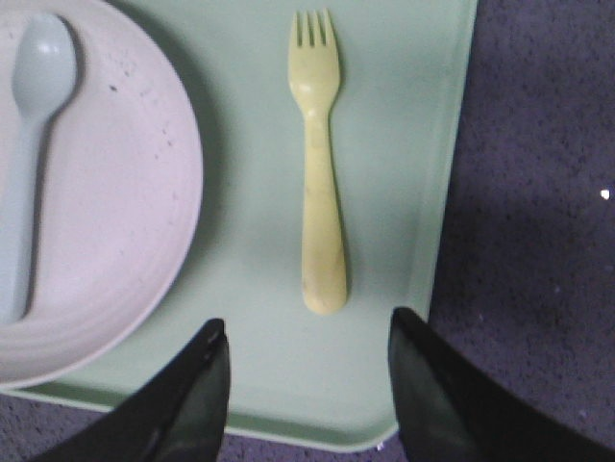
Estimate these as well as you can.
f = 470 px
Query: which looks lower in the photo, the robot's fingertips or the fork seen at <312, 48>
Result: The robot's fingertips.
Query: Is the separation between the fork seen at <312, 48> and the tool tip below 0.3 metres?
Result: Yes.
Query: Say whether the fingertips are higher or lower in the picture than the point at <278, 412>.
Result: Higher.
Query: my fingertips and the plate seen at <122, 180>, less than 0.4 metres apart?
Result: Yes.
